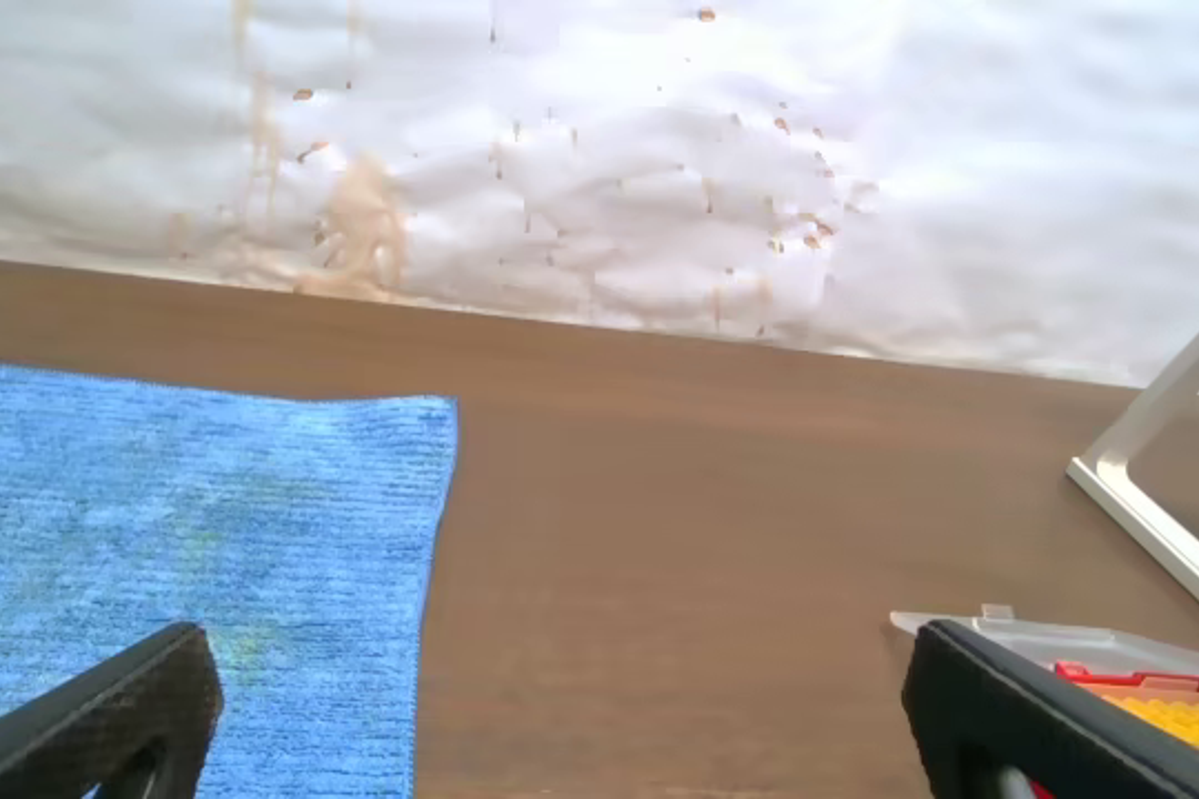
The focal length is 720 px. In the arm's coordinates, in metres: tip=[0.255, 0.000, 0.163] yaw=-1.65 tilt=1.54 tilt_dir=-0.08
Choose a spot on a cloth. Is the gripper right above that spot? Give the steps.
Cloth: pixel (87, 509)
Going straight down, the gripper lands: below the image
Gap right in the image ≈ -0.217 m
Gap up in the image ≈ 0.199 m
Image right, in the arm's axes = (cos(yaw), sin(yaw)) = (cos(-1.65), sin(-1.65)) = (-0.079, -0.997)
Image up, in the arm's axes = (-sin(yaw), cos(yaw)) = (0.997, -0.079)
Move = gap right · image right + gap up · image up = -0.217 · (-0.079, -0.997) + 0.199 · (0.997, -0.079) = (0.216, 0.201) m
Target = tip + move = (0.255, 0.000) + (0.216, 0.201) = (0.471, 0.201) m
Distance to move = √(0.216² + 0.201²) = 0.295 m
Lined up (within 0.02 m)? 0.295 ≥ 0.02, so no
